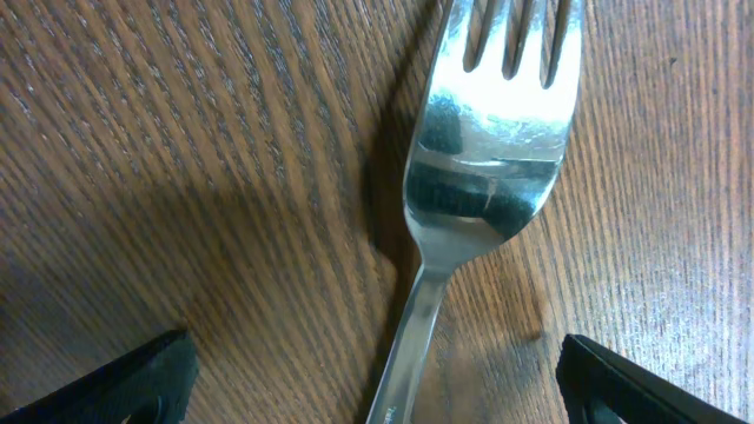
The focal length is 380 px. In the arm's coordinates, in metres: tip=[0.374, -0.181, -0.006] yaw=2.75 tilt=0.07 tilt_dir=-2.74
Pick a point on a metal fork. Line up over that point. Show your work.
Metal fork: at (490, 131)
Going straight down, the gripper lands at: (372, 340)
Gap right in the picture ≈ 0.019 m
Gap up in the picture ≈ 0.056 m
Picture right, in the arm's axes = (cos(yaw), sin(yaw)) = (cos(2.75), sin(2.75)) = (-0.924, 0.382)
Picture up, in the arm's axes = (-sin(yaw), cos(yaw)) = (-0.382, -0.924)
Move = gap right × picture right + gap up × picture up = 0.019 × (-0.924, 0.382) + 0.056 × (-0.382, -0.924) = (-0.039, -0.044) m
New position = tip + move = (0.374, -0.181) + (-0.039, -0.044) = (0.335, -0.225) m
Distance to move = √((-0.039)² + (-0.044)²) = 0.059 m
Lined up already (within 0.02 m)? 0.059 ≥ 0.02, so no
